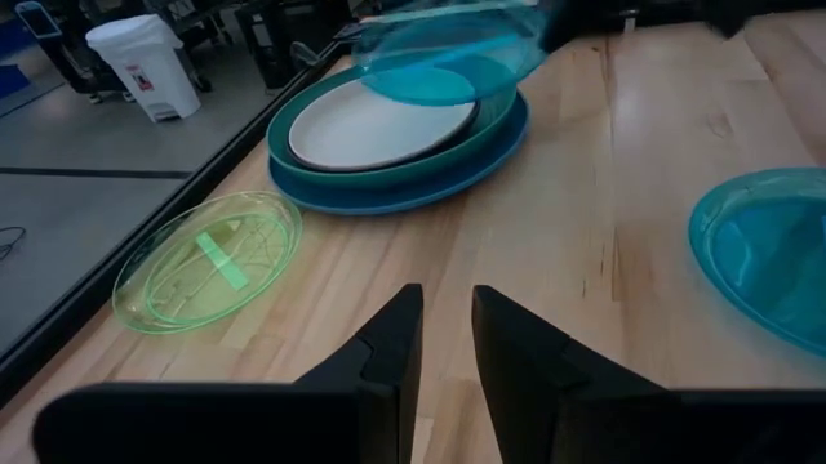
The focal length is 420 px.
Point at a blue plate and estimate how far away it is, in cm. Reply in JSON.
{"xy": [323, 199], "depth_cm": 35.2}
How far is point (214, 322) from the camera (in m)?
0.302
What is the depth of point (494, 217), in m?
0.324
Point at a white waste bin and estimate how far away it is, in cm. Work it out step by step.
Position in the image: (136, 43)
Edges: (126, 85), (179, 40)
Size in the image = sqrt((179 - 126)^2 + (85 - 40)^2) = 70 px
Real size ≈ 51.5 cm
Depth = focal length * real size / size in the image = 420 * 51.5 / 70 = 309.0 cm
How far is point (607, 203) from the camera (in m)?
0.312
